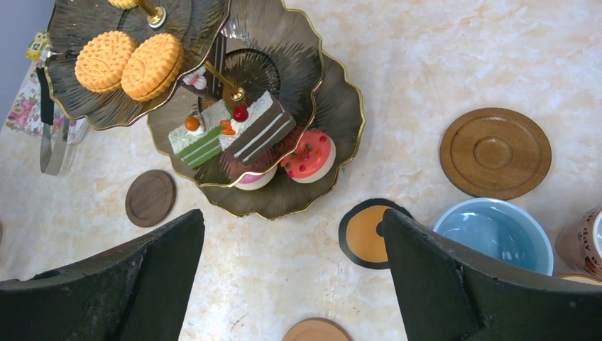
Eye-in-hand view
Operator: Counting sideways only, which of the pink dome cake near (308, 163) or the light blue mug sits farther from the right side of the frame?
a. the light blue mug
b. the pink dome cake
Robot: b
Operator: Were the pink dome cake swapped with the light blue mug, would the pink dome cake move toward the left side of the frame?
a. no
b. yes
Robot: a
